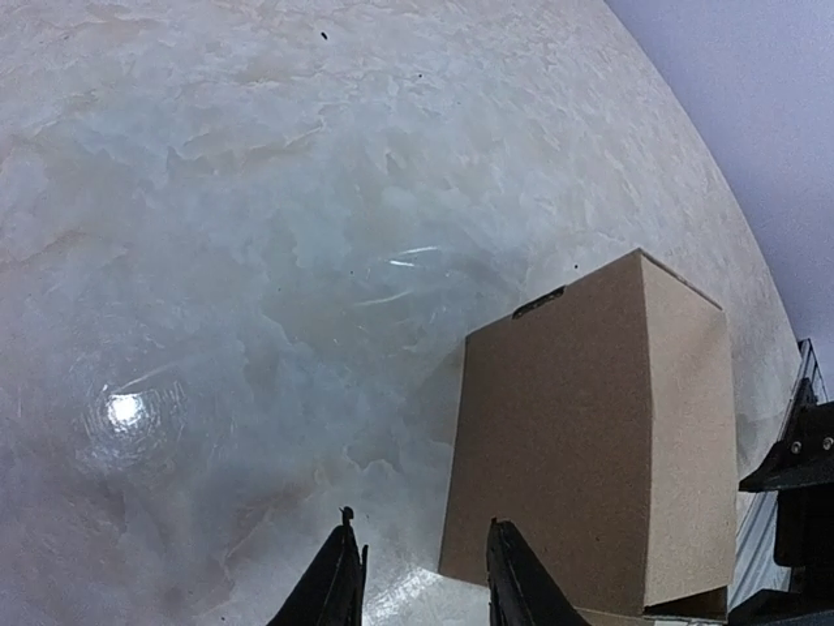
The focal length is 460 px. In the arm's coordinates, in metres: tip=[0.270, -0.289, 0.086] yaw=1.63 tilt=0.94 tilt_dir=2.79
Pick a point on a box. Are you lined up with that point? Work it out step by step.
Box: pixel (594, 442)
Spot straight below the gripper: (322, 519)
Offset right in the picture ≈ 0.057 m
Offset up in the picture ≈ 0.023 m
Picture right, in the arm's axes = (cos(yaw), sin(yaw)) = (cos(1.63), sin(1.63)) = (-0.059, 0.998)
Picture up, in the arm's axes = (-sin(yaw), cos(yaw)) = (-0.998, -0.059)
Move = offset right × picture right + offset up × picture up = 0.057 × (-0.059, 0.998) + 0.023 × (-0.998, -0.059) = (-0.026, 0.056) m
New position = tip + move = (0.270, -0.289) + (-0.026, 0.056) = (0.244, -0.233) m
Length of the move = √((-0.026)² + 0.056²) = 0.062 m
Lined up (within 0.02 m)? 0.062 ≥ 0.02, so no
